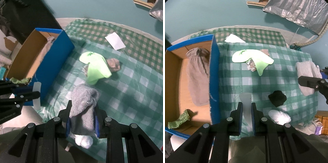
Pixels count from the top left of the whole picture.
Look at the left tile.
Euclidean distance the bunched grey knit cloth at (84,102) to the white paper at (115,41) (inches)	28.9
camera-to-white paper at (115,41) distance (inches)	25.6
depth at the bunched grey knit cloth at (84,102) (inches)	3.6
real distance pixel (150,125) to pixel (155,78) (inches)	6.8
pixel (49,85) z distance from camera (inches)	13.2
